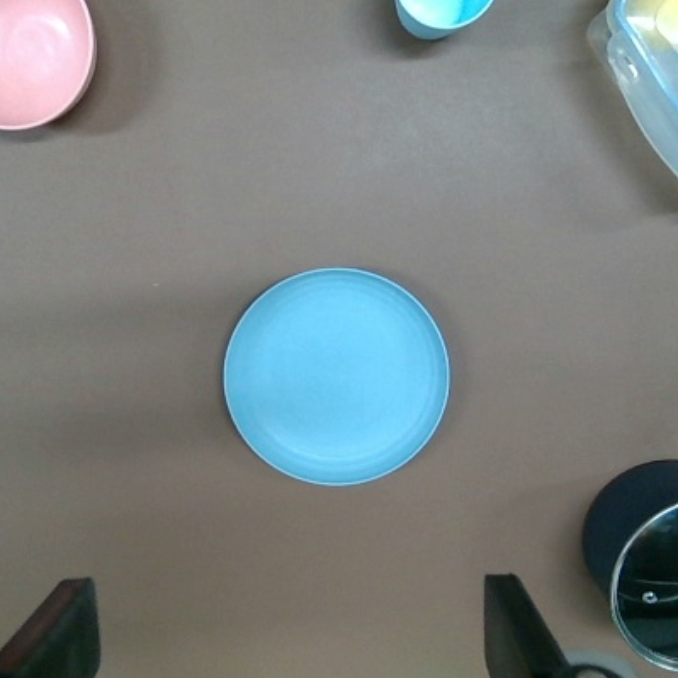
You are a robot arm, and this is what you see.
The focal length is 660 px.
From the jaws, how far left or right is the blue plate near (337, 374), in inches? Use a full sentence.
I need to move sideways to line up with the blue plate near (337, 374), and the move is 0.6 inches to the right.
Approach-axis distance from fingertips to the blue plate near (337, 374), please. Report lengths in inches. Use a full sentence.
In the gripper's forward direction, the gap from the tips to the blue plate near (337, 374) measures 17.2 inches.
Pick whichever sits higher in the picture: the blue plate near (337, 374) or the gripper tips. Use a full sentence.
In the picture, the blue plate near (337, 374) appears higher than the gripper tips.
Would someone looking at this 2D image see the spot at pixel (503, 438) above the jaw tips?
Yes.
